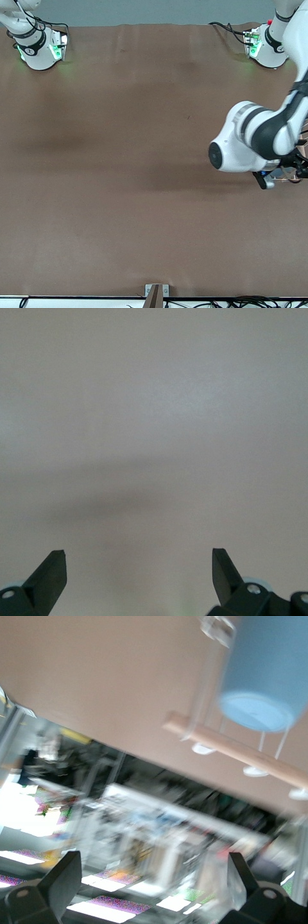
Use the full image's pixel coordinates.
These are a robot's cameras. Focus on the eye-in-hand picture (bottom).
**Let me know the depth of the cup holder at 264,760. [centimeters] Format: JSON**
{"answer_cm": 19.6}

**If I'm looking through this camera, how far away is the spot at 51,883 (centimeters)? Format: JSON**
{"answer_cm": 11.8}

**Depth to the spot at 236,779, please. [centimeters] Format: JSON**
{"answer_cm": 76.1}

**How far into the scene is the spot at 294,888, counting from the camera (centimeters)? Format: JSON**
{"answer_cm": 93.4}

